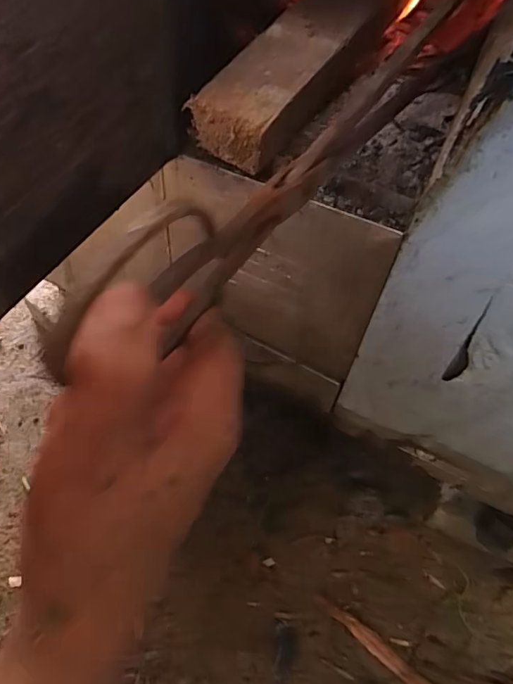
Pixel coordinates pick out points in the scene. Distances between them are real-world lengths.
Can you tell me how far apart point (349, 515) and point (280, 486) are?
0.284 feet

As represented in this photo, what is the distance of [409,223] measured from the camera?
339 mm

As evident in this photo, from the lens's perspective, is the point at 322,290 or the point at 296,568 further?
the point at 296,568

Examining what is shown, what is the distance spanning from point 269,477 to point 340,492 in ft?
0.286

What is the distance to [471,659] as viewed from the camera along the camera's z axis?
1.668 feet

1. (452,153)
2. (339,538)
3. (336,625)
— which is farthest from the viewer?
(339,538)

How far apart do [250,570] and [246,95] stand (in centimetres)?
47.2

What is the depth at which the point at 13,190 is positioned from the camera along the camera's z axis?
251 millimetres

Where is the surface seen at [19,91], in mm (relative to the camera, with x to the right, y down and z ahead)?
(-114, -120, 230)

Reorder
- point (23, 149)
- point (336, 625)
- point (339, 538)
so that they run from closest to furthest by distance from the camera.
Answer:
1. point (23, 149)
2. point (336, 625)
3. point (339, 538)

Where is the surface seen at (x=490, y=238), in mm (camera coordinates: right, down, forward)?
(139, -62, 320)

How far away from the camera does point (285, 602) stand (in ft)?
1.741

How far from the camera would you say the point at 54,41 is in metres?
0.236

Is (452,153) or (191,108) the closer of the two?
(452,153)

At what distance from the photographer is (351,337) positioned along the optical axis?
0.443 m

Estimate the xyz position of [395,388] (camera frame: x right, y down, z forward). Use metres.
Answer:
(0.122, 0.043, 0.456)

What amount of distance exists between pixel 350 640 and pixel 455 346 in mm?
336

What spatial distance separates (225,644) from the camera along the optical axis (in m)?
0.505

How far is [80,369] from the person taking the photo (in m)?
0.128

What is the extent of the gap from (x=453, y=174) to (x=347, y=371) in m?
0.215

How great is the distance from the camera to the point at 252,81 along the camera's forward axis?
1.131 ft

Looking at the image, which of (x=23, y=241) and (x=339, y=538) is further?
(x=339, y=538)

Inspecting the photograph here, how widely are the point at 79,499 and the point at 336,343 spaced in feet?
1.148
